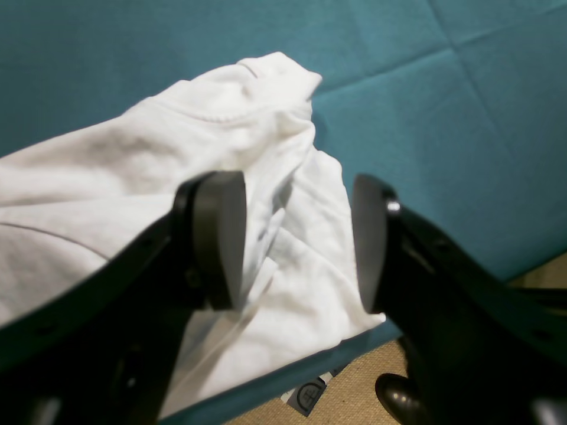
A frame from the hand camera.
Distance of the surface at column 274, row 163 relative to the surface at column 406, row 234? Answer in a sentence.
The distance from the surface at column 406, row 234 to the surface at column 274, row 163 is 10.9 centimetres.
Depth of the surface at column 228, row 344 from the viewer? Answer in a sentence.
The distance from the camera to the surface at column 228, row 344 comes out to 17.9 centimetres.
I want to know how far the surface at column 274, row 163 is from the camera. Answer in a sentence.
The z-distance from the camera to the surface at column 274, row 163 is 18.0 centimetres.
What is the true 3D distance from the surface at column 557, row 51 to the surface at column 491, row 121? Answer in a sentence.
The straight-line distance between the surface at column 557, row 51 and the surface at column 491, row 121 is 10.2 centimetres.
What's the 3D distance the surface at column 29, row 176 to the surface at column 315, row 191? Reply in plain English.
Straight-line distance, the surface at column 29, row 176 to the surface at column 315, row 191: 16.1 centimetres.
Depth-wise, which is further back, the surface at column 557, row 51 or the surface at column 315, row 191? Answer in a sentence.
Measured from the camera, the farther of the surface at column 557, row 51 and the surface at column 315, row 191 is the surface at column 557, row 51.
Relative to the camera, is the surface at column 491, row 121 nearer than the surface at column 29, row 176?
no
What is the distance between the camera and the surface at column 406, row 234? Answer in a sentence.
From the lens, the surface at column 406, row 234 is about 8.3 centimetres away.
